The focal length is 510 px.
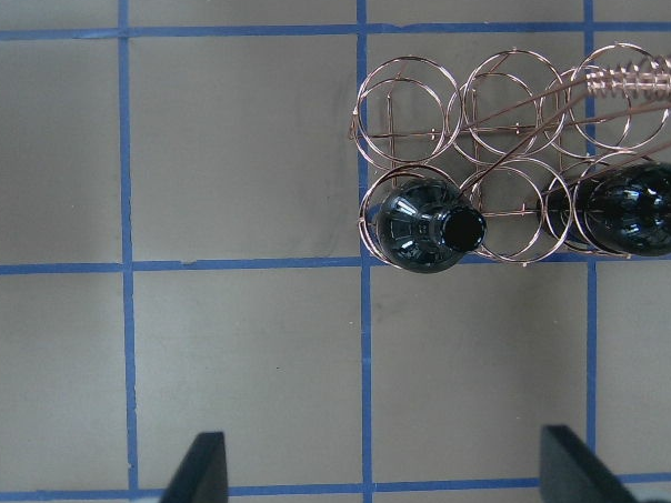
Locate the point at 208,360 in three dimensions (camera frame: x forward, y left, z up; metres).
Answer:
(0.538, 0.132, -0.113)

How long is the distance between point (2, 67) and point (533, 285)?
59.1 centimetres

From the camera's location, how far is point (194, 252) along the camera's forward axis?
0.53 meters

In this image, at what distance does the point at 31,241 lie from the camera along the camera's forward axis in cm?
53.2

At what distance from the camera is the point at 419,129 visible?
0.53 m

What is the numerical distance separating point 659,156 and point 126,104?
1.831ft

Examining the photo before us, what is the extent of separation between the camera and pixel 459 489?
544 mm

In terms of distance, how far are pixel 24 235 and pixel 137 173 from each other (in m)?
0.13

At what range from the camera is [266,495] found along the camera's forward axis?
0.54m

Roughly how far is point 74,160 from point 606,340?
0.58m

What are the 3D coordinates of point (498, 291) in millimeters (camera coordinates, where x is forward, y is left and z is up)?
(536, -171, -42)

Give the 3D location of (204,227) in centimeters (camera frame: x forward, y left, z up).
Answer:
(53.2, 13.5, 2.5)

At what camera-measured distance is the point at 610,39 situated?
52.6 cm

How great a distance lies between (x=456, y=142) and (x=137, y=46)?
342 mm

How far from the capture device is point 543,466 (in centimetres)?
14.2

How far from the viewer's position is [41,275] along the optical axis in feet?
1.75

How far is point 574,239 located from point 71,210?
19.41 inches

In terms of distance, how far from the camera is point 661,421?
0.54 meters
